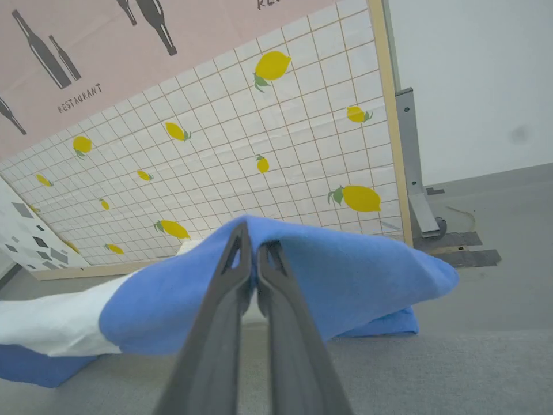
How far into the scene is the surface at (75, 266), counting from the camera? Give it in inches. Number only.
48
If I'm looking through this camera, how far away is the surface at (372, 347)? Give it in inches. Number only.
12
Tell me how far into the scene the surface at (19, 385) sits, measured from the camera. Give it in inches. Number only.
15
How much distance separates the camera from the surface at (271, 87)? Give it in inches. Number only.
23
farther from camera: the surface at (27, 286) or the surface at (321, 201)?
surface at (27, 286)
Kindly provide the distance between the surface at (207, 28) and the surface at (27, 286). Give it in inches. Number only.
70
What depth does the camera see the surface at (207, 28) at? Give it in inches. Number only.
21
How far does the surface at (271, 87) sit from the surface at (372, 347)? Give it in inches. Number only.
20
